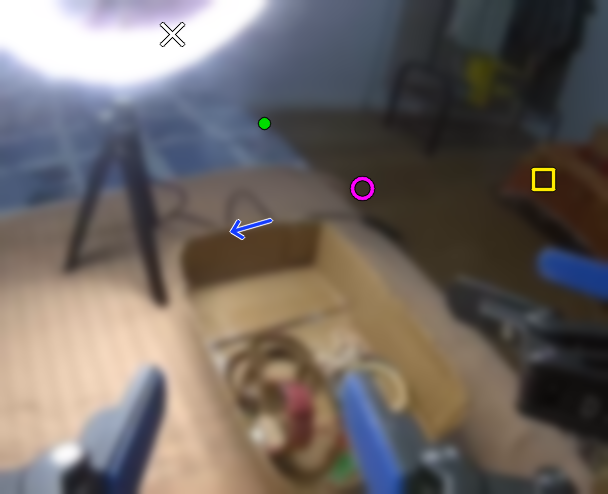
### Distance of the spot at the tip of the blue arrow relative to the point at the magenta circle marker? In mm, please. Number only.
1059

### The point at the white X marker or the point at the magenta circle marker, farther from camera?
point at the magenta circle marker

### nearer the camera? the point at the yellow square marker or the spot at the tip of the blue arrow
spot at the tip of the blue arrow

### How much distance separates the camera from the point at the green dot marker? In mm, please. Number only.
1712

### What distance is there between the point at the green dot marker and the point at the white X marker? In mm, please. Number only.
1478

